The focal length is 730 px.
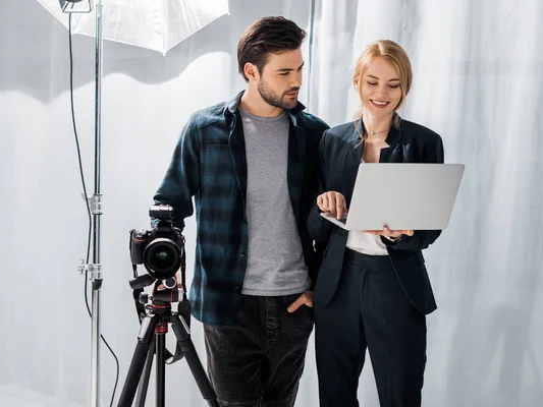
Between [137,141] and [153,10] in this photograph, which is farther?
[137,141]

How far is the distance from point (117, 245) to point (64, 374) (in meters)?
0.56

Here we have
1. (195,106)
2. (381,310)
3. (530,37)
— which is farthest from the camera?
(195,106)

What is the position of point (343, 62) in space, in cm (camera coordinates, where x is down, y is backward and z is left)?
(-44, -227, -23)

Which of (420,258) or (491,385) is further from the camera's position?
(491,385)

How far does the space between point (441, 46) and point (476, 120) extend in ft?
0.80

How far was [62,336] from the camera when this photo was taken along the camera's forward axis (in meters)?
2.78

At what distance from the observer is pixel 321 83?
2.29 m

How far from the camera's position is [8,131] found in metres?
2.74

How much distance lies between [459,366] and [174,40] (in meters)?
1.33

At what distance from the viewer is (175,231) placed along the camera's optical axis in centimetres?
161

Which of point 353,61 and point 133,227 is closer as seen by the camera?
point 353,61

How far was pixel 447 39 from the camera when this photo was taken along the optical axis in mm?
2165

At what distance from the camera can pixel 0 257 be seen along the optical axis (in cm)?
278

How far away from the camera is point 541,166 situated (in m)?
2.13

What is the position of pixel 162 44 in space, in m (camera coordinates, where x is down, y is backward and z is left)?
(-0.48, -2.20, 0.33)

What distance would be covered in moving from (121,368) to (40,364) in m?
0.35

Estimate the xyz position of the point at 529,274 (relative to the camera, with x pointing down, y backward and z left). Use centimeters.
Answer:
(21, -217, -77)

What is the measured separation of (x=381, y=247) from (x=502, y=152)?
2.32 ft

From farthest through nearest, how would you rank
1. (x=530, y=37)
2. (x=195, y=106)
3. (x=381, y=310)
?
(x=195, y=106), (x=530, y=37), (x=381, y=310)

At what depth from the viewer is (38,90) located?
2736 millimetres

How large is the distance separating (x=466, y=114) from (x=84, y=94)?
138 cm

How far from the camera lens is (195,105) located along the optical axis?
8.19ft
